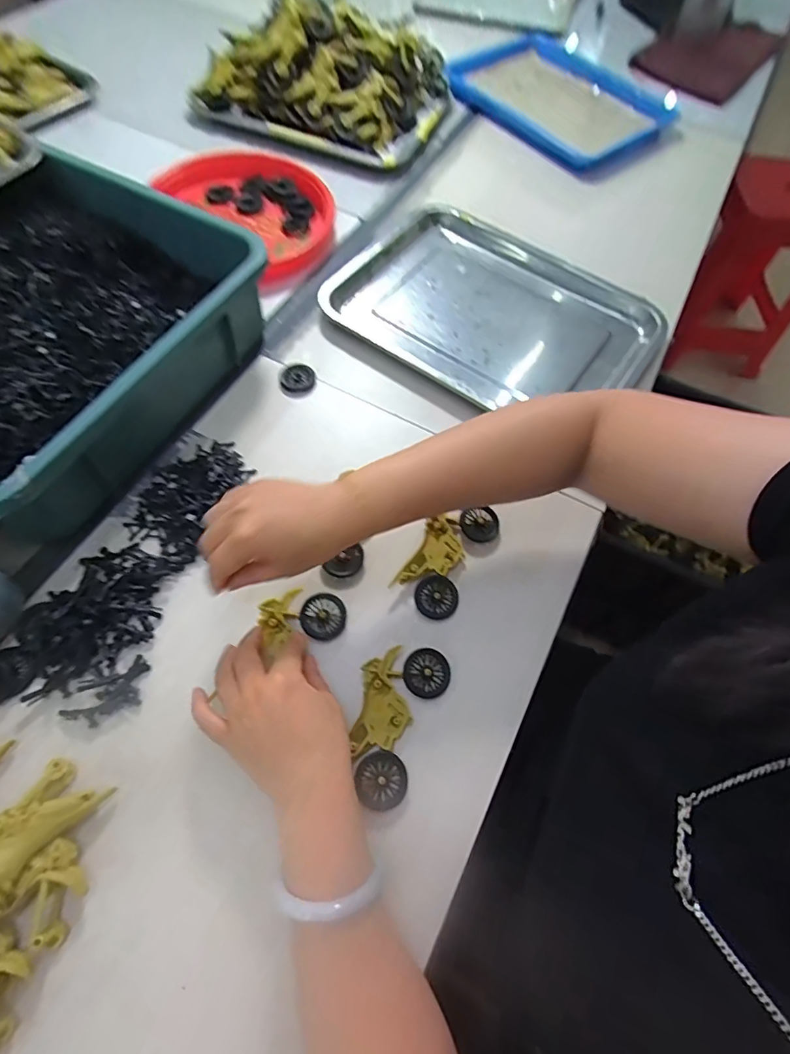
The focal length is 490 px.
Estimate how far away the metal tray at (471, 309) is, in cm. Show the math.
Opposite edges: (355, 256), (630, 387)
Physical size ≈ 36.4 cm
Size in the image = sqrt((630 - 355)^2 + (387 - 256)^2) = 305 px
Distance from the camera = focal length * physical size / size in the image = 490 * 36.4 / 305 = 58.5 cm
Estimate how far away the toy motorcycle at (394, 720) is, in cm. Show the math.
Opposite edges: (431, 648), (367, 810)
Physical size ≈ 13.5 cm
Size in the image = sqrt((431 - 367)^2 + (810 - 648)^2) = 174 px
Distance from the camera = focal length * physical size / size in the image = 490 * 13.5 / 174 = 38.0 cm
